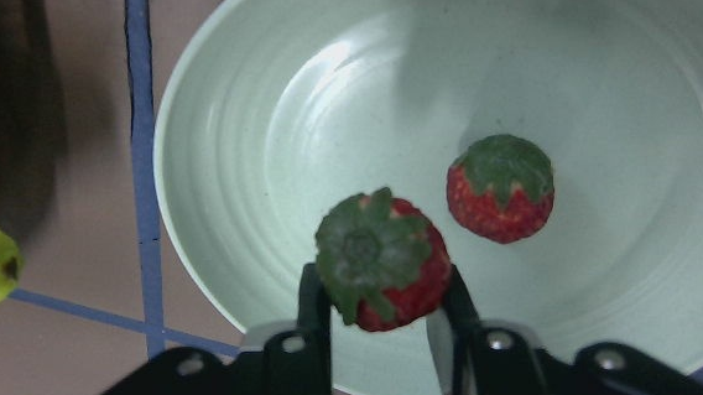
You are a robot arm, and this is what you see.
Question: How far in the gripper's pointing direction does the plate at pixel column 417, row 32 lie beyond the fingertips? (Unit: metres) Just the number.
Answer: 0.020

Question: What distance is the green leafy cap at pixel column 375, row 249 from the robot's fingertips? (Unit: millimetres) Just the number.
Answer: 40

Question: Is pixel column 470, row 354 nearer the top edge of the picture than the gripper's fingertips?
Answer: no

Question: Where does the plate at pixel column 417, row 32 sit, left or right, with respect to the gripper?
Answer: right

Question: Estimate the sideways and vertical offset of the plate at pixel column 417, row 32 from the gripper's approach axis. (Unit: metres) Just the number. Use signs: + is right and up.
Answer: 0.010, 0.071

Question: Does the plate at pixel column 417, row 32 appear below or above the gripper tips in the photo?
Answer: above

